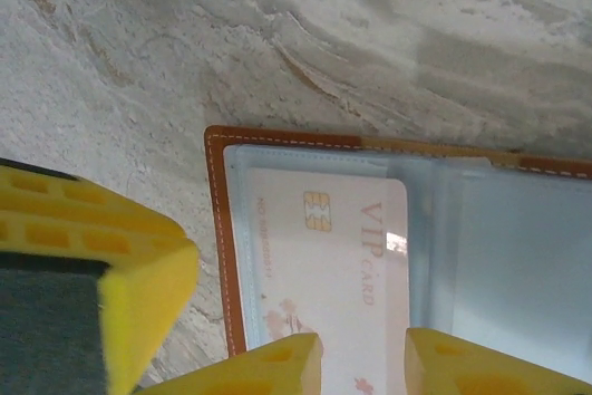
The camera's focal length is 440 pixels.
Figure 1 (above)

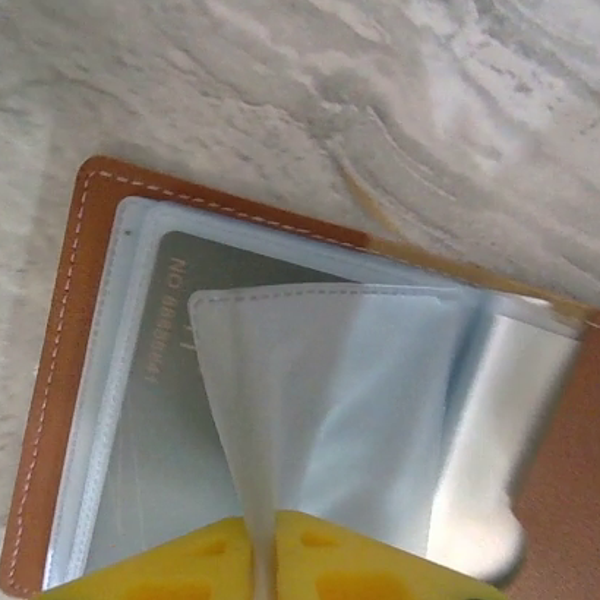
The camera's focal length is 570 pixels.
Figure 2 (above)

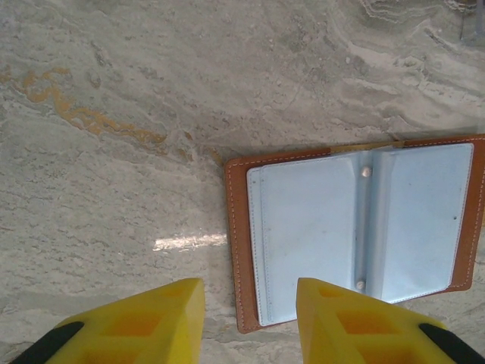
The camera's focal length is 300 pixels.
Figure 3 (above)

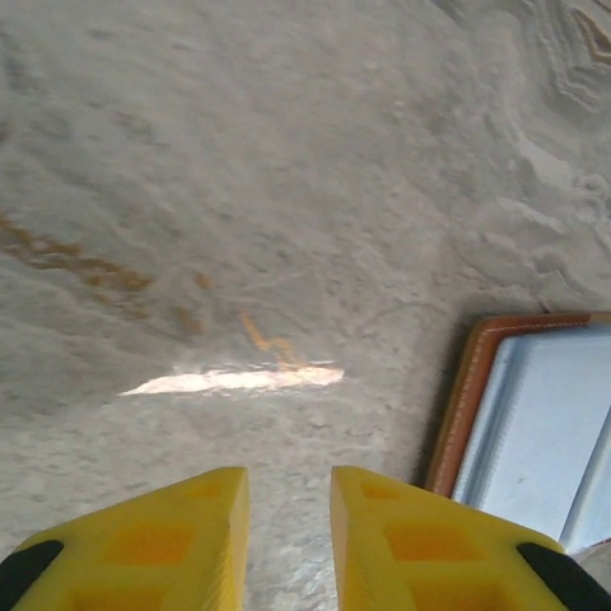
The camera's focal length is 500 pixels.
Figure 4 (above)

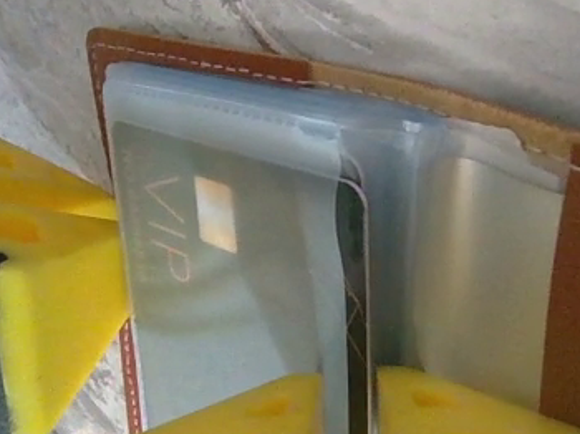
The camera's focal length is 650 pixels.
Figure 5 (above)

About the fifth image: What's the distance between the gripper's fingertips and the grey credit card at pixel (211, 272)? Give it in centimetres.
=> Around 3.0 cm to the grey credit card at pixel (211, 272).
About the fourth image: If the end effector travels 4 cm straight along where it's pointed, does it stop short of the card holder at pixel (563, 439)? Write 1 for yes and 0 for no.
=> 1
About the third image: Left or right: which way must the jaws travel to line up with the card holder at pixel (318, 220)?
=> Going by the photo, right.
